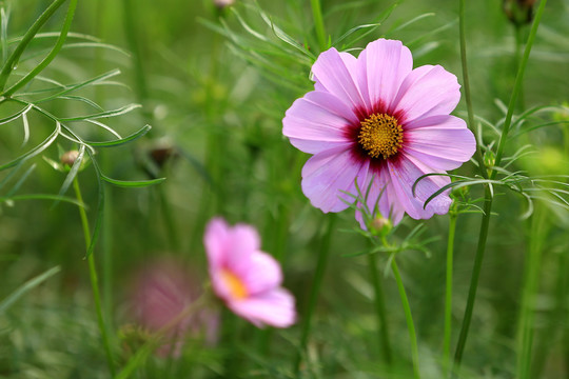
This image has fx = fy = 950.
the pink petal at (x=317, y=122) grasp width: 0.023 meters
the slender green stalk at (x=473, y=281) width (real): 0.003 meters
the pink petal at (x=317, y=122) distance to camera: 0.358 meters
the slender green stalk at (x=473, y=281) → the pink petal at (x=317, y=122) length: 0.092 meters
